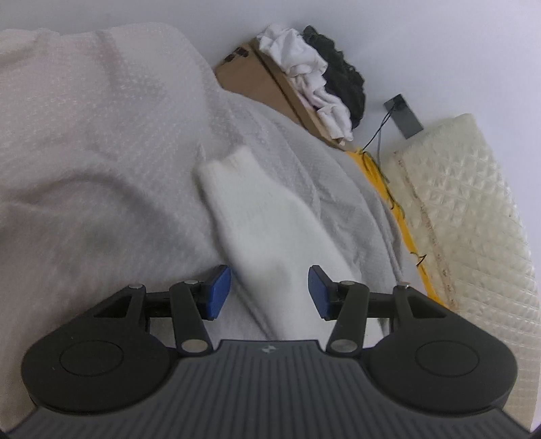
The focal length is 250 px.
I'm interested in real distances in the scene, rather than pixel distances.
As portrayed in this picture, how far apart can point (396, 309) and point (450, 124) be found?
0.990m

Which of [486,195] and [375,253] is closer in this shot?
[375,253]

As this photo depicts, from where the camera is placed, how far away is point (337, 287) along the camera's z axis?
10.7 centimetres

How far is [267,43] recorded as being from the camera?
0.633 meters

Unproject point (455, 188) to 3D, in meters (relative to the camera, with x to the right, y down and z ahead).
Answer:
(0.651, -0.081, 0.706)

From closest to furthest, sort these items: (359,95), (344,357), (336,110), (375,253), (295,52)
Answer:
(344,357), (375,253), (295,52), (336,110), (359,95)

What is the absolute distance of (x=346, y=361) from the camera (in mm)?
53

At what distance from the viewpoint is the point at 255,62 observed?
0.669m

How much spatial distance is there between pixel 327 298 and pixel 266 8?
899mm

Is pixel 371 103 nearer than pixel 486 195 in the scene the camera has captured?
No

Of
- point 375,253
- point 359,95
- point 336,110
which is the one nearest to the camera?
point 375,253

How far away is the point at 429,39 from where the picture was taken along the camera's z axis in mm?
795

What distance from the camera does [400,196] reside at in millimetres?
809

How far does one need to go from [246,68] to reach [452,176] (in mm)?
784

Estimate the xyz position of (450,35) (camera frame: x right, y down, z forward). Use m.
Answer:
(0.860, -0.837, 0.731)

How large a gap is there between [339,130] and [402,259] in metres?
0.399

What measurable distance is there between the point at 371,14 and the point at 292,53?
62.8cm

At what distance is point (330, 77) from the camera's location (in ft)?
2.447

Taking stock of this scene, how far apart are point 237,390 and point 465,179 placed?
0.960 m

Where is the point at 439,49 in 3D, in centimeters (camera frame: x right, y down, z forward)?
(78.6, -75.2, 78.1)

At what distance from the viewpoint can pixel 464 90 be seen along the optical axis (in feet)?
2.465

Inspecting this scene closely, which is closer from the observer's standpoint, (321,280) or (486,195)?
(321,280)

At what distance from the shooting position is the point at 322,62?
619mm
